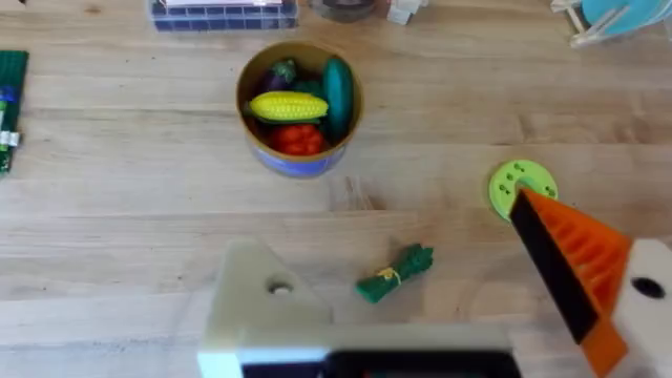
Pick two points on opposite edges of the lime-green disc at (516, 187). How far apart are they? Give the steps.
True size ≈ 9.0 cm
Edge pixels: (490, 200), (548, 173)
Apparent size = √((548 − 490)² + (200 − 173)²) = 64 px
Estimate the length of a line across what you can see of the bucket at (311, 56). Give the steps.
True size ≈ 14.1 cm
Edge pixels: (240, 79), (351, 134)
Apparent size = √((351 − 240)² + (134 − 79)²) = 124 px
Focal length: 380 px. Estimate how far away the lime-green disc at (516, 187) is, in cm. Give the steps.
Distance = focal length × true size ÷ apparent size = 380 × 9.0 ÷ 64 = 53.4 cm
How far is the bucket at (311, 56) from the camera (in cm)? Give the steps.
Distance = focal length × true size ÷ apparent size = 380 × 14.1 ÷ 124 = 43.2 cm
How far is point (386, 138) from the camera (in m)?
0.527
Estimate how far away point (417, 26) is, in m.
0.582
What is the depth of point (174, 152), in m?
0.487
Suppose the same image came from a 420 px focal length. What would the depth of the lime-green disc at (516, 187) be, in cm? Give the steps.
Distance = focal length × true size ÷ apparent size = 420 × 9.0 ÷ 64 = 59.1 cm
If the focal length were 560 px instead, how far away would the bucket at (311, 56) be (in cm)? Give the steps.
Distance = focal length × true size ÷ apparent size = 560 × 14.1 ÷ 124 = 63.7 cm
